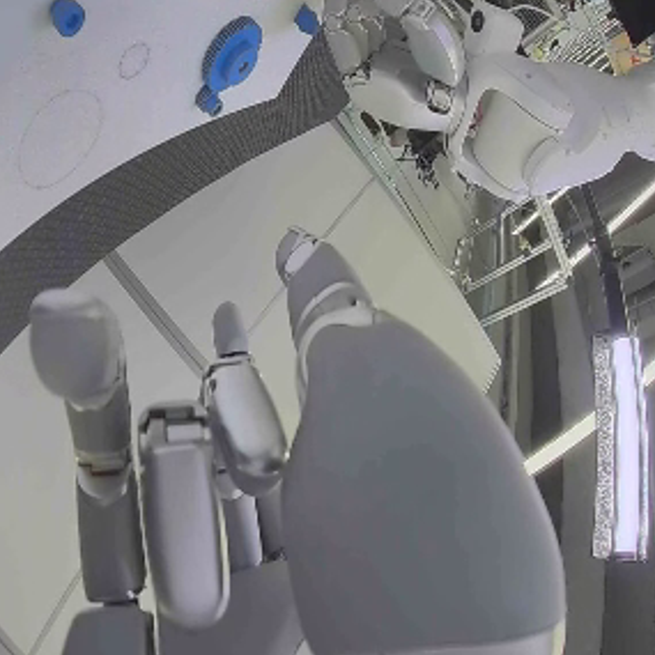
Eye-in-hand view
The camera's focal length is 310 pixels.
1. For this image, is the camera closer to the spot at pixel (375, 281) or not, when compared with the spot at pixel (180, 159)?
no
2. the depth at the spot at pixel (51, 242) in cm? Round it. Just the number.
23
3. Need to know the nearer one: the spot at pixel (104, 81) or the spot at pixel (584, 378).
spot at pixel (104, 81)
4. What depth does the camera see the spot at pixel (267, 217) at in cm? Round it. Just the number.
110
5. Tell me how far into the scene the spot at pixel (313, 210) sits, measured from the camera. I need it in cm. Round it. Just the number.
123
